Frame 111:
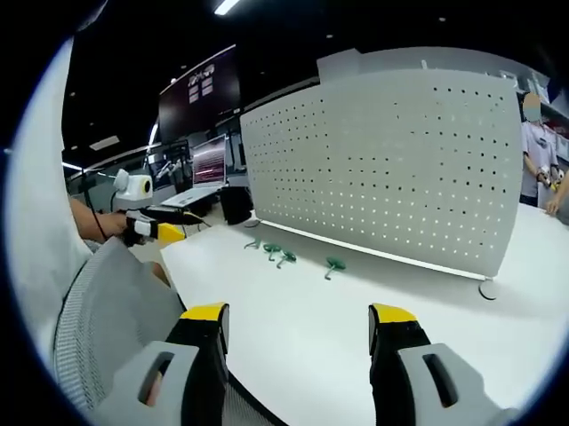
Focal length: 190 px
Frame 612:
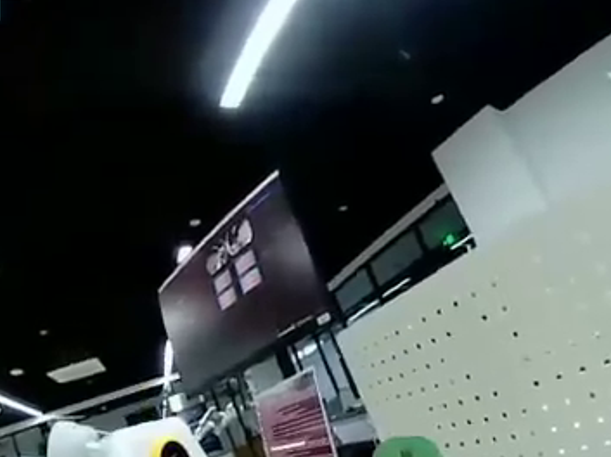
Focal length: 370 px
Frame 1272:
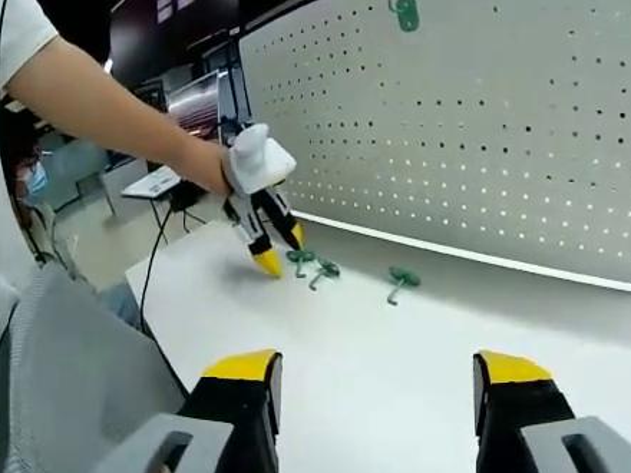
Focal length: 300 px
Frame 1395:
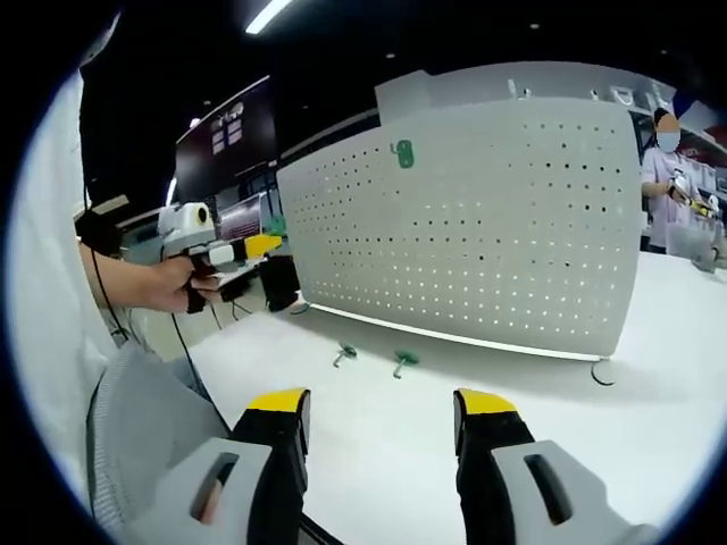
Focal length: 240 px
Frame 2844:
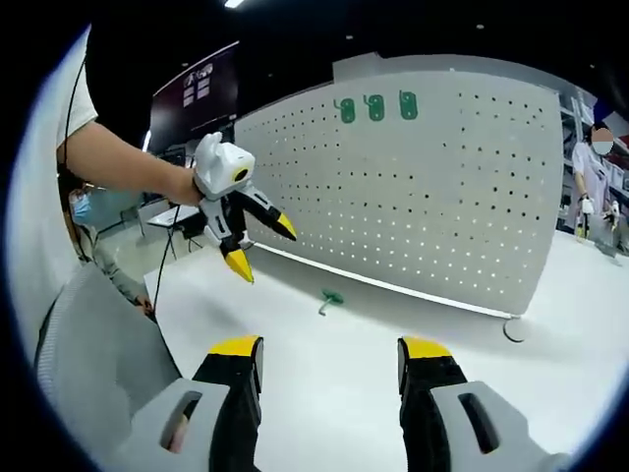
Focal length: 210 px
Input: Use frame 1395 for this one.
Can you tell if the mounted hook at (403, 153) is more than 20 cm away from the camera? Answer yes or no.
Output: yes
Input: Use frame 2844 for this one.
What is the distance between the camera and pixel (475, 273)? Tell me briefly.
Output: That's 26.4 cm.
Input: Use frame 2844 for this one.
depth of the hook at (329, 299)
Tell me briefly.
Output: The depth is 35.2 cm.
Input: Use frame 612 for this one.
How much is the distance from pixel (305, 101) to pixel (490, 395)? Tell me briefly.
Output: That's roughly 237.1 cm.
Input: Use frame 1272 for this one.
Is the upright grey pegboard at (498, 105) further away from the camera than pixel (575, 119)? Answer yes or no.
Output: yes
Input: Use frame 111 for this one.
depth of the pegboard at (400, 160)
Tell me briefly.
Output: 28.2 cm or so.
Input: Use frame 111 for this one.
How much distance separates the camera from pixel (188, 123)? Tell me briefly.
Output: 72.6 cm from the camera.
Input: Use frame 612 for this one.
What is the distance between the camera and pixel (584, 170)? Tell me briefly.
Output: Estimated at 212.8 cm.
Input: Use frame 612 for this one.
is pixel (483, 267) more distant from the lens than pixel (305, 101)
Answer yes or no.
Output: no
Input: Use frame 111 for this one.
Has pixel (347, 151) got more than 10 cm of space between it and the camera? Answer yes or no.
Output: yes
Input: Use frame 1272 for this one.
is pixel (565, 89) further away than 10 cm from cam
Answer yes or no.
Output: yes
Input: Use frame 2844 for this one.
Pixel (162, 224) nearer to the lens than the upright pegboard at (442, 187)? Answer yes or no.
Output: no
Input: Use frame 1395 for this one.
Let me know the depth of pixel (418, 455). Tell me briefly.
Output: Roughly 20.8 cm from the viewpoint.
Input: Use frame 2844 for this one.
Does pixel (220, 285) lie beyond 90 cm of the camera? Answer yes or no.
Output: no
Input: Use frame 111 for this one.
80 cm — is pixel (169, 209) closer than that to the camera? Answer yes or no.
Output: yes
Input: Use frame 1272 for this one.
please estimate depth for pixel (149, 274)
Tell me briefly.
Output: Close to 53.3 cm.
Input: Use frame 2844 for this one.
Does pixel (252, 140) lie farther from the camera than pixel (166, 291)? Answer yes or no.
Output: yes
